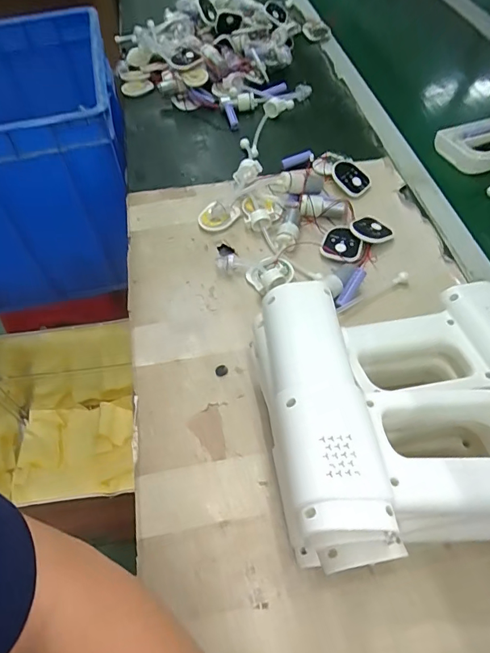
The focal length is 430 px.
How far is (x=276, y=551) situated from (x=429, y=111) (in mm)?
1637

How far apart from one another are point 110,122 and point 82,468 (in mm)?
911

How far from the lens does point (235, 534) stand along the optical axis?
368 mm

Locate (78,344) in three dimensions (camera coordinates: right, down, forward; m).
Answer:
(-0.404, 0.043, 1.016)

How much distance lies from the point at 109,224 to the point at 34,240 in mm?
141

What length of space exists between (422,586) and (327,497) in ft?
0.497

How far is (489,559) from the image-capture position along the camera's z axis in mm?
350

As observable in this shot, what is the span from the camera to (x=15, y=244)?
2.522 ft

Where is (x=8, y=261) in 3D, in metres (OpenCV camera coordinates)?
(-0.446, -0.122, 0.792)

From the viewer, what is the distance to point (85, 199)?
2.381 ft

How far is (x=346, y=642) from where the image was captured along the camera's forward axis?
0.321 metres

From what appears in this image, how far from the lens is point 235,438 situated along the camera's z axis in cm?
41.7

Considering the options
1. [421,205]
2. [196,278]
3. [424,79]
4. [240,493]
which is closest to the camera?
[240,493]

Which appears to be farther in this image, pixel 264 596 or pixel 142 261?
pixel 142 261

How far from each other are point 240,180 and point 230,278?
0.155 metres

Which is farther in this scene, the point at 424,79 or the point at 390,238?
the point at 424,79

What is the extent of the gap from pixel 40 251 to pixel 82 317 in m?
0.154

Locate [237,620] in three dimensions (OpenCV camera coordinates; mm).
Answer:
(-7, 234, 332)

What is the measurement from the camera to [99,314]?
87.5cm

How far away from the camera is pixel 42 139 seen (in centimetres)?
58.6

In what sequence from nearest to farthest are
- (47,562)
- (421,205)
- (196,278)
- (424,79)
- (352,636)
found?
(47,562) < (352,636) < (196,278) < (421,205) < (424,79)

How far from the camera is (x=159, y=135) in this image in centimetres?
71.6

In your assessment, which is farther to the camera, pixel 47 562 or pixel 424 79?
pixel 424 79
